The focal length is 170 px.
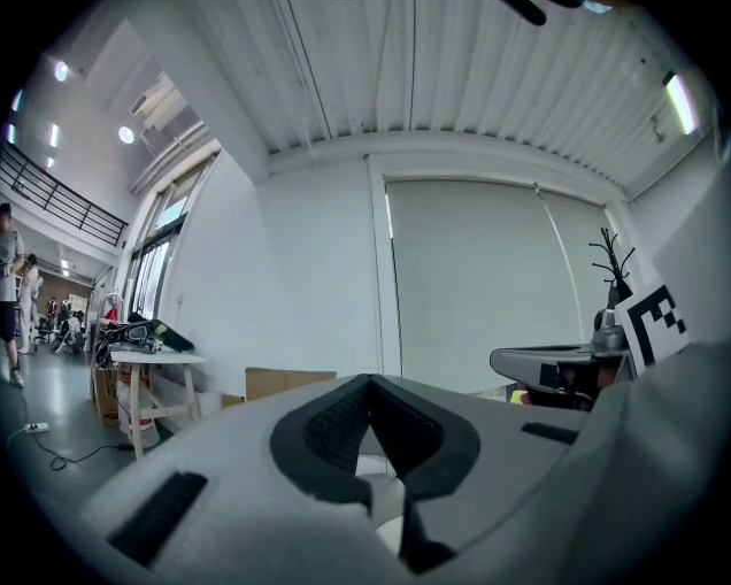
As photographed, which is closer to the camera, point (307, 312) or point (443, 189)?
point (307, 312)

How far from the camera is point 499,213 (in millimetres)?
1272

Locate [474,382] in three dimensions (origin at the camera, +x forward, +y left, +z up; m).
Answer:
(1.009, -0.753, -0.626)

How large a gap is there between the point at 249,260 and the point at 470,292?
1708 mm

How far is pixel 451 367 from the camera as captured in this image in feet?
3.473

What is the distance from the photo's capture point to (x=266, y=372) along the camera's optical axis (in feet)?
3.073

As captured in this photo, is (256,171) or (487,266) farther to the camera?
(256,171)

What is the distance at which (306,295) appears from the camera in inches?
42.76

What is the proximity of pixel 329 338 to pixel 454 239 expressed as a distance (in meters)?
1.193

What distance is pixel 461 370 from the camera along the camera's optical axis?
1043mm

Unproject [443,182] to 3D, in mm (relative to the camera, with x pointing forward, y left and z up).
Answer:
(1395, -735, 1049)

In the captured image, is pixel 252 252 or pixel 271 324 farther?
pixel 252 252

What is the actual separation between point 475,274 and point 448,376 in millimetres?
777

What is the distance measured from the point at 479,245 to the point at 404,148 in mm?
1079

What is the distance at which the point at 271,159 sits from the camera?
1.354m

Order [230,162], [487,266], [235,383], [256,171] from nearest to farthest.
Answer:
[235,383] → [487,266] → [256,171] → [230,162]

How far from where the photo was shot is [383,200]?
1.190m

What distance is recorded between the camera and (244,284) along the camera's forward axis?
3.832ft

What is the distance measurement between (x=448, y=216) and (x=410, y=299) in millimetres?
802

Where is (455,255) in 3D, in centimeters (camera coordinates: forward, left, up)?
(123.5, -69.9, 28.5)

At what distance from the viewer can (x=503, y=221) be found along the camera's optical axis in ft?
4.111

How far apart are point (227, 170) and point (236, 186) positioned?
58.1cm

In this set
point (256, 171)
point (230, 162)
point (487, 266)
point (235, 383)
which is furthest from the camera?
point (230, 162)
